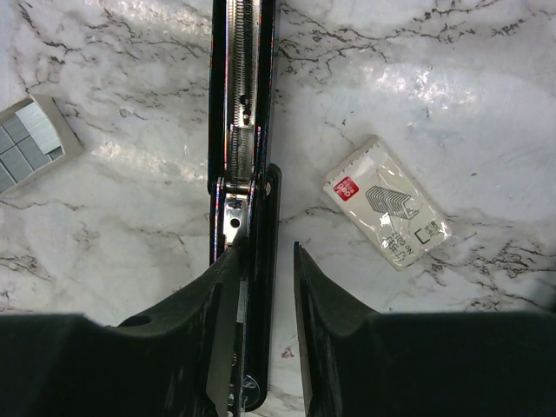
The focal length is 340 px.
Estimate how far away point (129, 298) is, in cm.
19.6
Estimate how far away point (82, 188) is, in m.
0.176
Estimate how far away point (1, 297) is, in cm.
20.4
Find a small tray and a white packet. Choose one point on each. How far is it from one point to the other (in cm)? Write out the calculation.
Small tray: pixel (71, 149), depth ≈ 15.9 cm
White packet: pixel (386, 205), depth ≈ 14.7 cm
Gap in the image plane ≈ 14.6 cm
Depth gap = 15.9 - 14.7 = 1.2 cm
Straight-line distance = √(gap in the image plane² + depth gap²) = √(14.6² + 1.2²) = 14.6 cm
